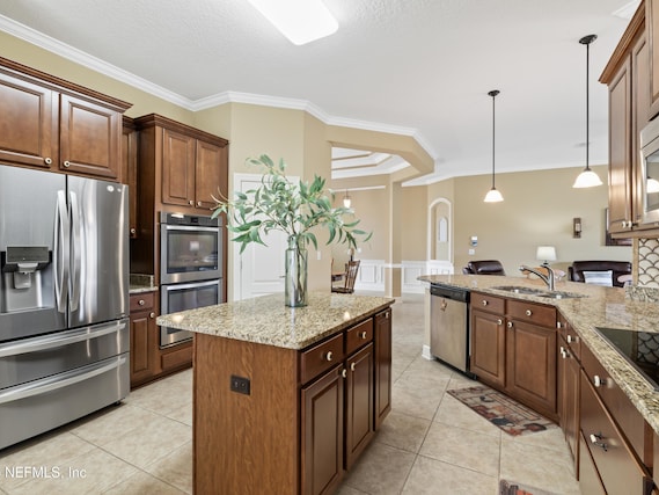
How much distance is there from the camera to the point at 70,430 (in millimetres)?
2302

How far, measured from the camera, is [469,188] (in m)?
7.61

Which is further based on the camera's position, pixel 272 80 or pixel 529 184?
pixel 529 184

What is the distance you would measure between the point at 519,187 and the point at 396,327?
170 inches

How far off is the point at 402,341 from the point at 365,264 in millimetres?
4431

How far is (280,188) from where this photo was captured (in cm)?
182

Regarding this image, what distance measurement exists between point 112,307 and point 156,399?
855mm

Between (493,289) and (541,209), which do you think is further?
(541,209)

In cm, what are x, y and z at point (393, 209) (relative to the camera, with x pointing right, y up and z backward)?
(143, 86, -759)

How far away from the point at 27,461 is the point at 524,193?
8135 mm

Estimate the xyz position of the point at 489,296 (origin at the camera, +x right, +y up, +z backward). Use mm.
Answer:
(1352, -412, -2861)

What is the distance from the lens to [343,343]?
65.7 inches

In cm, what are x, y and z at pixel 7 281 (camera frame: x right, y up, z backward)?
(-190, -20, -200)

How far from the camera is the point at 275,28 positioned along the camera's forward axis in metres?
2.67

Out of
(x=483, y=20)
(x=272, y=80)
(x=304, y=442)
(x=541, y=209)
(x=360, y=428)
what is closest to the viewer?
(x=304, y=442)

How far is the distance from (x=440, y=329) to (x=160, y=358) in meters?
2.75

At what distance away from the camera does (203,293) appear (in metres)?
3.45

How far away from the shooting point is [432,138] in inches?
210

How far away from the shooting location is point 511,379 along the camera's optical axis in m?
2.69

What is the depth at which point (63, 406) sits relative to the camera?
2247 mm

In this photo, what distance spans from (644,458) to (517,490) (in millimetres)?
1142

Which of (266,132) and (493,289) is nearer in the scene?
(493,289)

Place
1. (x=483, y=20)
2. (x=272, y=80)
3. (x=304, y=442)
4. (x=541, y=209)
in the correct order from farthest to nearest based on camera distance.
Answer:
(x=541, y=209) → (x=272, y=80) → (x=483, y=20) → (x=304, y=442)
